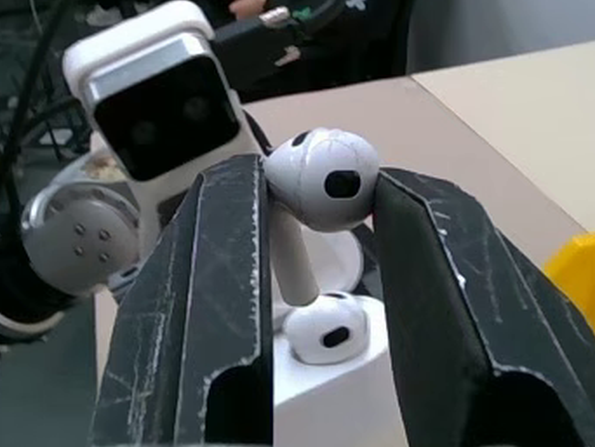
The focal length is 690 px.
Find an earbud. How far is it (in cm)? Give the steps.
Pixel: (320, 174)
Endpoints: (321, 129), (321, 230)
Apparent size = 230 − 129 = 101 px
Real size ≈ 1.5 cm
Depth = focal length × real size ÷ apparent size = 690 × 1.5 ÷ 101 = 10.2 cm
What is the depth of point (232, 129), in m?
0.222
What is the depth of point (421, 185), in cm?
8.4
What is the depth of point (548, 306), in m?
0.066
